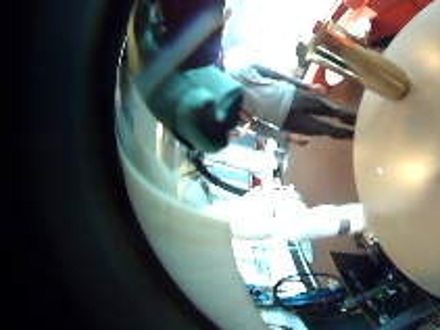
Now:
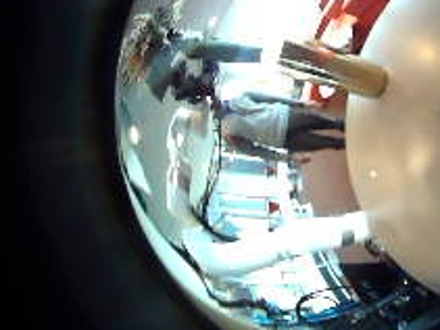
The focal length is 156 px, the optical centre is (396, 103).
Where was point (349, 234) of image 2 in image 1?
[346, 224]
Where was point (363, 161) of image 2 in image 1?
[370, 158]
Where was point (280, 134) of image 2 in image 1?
[282, 113]
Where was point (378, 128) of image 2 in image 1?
[391, 129]
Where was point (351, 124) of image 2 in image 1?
[363, 120]
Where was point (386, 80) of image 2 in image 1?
[408, 87]
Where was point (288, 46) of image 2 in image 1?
[326, 37]
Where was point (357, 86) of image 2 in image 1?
[381, 87]
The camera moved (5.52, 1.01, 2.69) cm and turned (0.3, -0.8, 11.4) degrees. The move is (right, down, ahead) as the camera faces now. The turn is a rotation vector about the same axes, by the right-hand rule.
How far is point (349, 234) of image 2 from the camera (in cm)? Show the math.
Same point in image 1: (346, 224)
Lens distortion: too large to triangulate
Estimated depth ≈ 34.7 cm
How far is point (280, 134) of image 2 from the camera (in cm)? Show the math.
Same point in image 1: (282, 113)
Lens distortion: too large to triangulate
Estimated depth ≈ 100.5 cm
